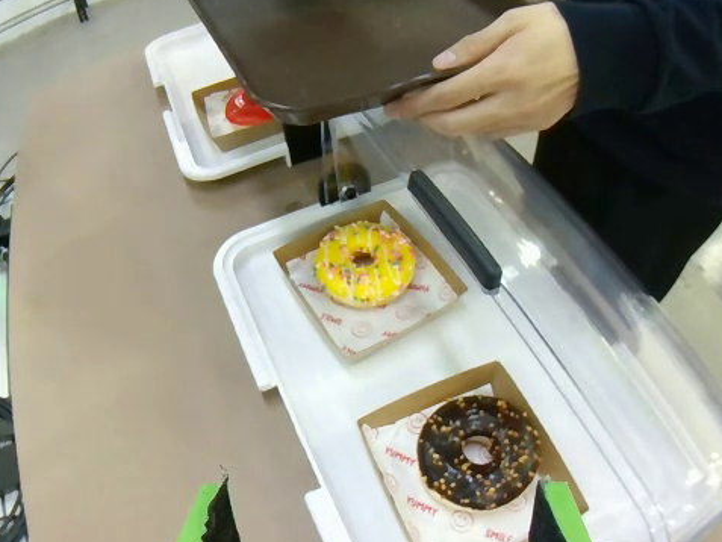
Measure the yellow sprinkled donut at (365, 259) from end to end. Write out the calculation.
Actual span ≈ 9.3 cm
Edges: (315, 264), (415, 264)
Span in pixels = 415 - 315 = 100 px
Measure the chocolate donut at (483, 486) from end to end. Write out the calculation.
Actual span ≈ 9.2 cm
Edges: (418, 452), (539, 452)
Span in pixels = 539 - 418 = 121 px
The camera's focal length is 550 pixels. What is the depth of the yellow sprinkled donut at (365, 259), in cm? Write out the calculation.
Distance = focal length · actual span / span in pixels = 550 · 9.3 / 100 = 51.1 cm
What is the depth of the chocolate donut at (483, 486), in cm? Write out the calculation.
Distance = focal length · actual span / span in pixels = 550 · 9.2 / 121 = 41.8 cm
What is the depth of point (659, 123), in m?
0.475
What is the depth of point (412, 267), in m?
0.505
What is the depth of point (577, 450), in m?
0.423
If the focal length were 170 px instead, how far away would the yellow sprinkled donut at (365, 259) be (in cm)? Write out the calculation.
Distance = focal length · actual span / span in pixels = 170 · 9.3 / 100 = 15.8 cm
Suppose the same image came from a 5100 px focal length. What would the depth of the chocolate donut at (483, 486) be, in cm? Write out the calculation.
Distance = focal length · actual span / span in pixels = 5100 · 9.2 / 121 = 387.8 cm
